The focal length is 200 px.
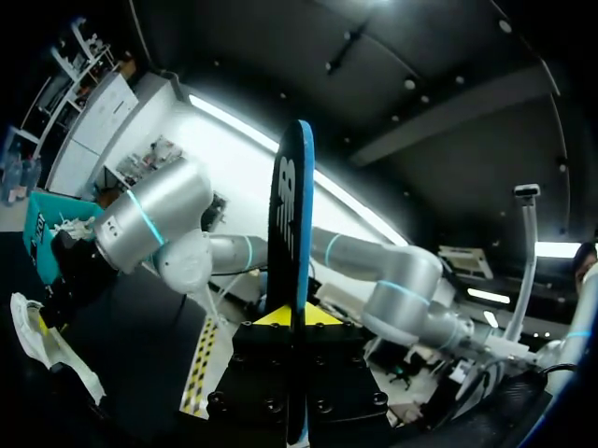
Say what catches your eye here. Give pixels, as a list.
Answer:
- insole (291,225)

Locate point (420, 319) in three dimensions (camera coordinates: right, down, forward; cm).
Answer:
(21.8, 16.5, 28.5)

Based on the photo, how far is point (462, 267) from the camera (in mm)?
2961

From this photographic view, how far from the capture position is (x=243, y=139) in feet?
10.03

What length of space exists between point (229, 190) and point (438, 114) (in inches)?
118.77

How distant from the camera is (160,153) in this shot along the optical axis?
2618mm

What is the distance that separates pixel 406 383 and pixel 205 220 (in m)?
4.56

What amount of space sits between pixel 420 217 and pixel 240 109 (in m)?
4.06

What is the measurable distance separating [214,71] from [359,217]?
12.907 feet

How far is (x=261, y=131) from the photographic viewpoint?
2634mm

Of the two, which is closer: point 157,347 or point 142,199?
point 142,199

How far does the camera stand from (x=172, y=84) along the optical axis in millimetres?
2273

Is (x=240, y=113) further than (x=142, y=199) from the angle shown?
Yes

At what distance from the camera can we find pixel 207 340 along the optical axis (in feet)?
5.30

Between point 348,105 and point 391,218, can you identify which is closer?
point 348,105

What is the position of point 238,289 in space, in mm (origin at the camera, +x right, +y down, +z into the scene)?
(-1006, 981, 2997)

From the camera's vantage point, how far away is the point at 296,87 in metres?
2.35

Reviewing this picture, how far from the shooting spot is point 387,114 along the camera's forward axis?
80.36 inches
